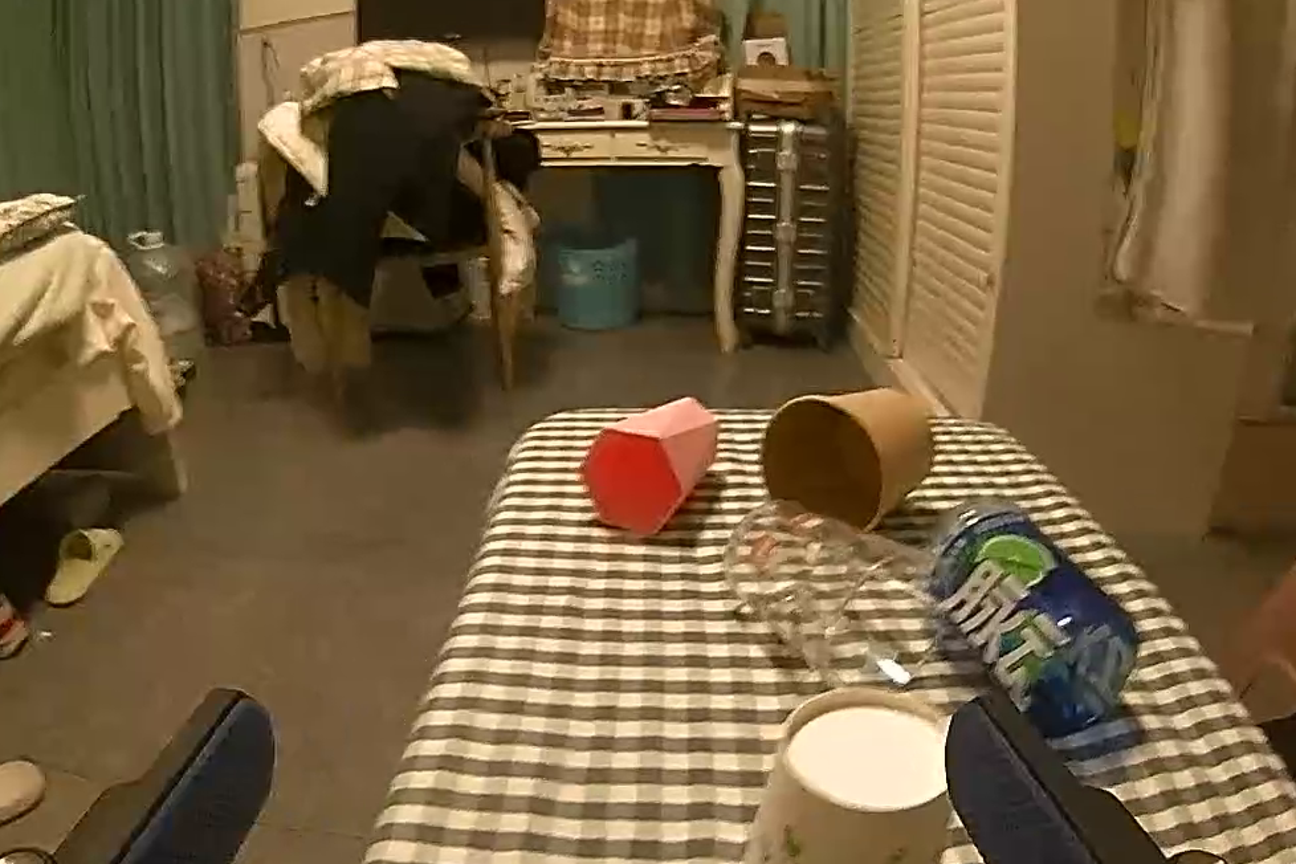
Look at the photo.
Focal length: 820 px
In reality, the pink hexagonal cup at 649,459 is 0.060 metres wide.
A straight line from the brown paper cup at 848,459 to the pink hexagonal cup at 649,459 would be 0.125 metres long.
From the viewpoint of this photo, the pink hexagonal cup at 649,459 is 0.468 metres away.
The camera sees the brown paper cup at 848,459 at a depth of 0.486 metres.
